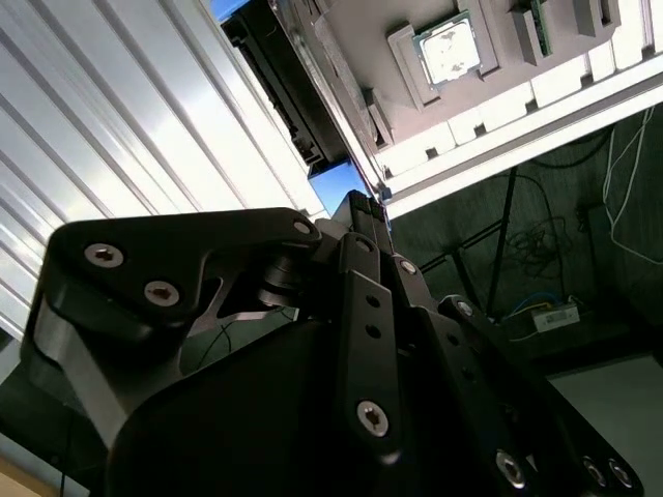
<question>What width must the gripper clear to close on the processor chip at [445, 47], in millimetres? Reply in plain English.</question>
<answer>The processor chip at [445, 47] measures 36 millimetres across.</answer>
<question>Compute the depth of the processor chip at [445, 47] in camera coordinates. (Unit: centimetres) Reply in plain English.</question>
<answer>From the lens, the processor chip at [445, 47] is about 26.9 centimetres away.</answer>
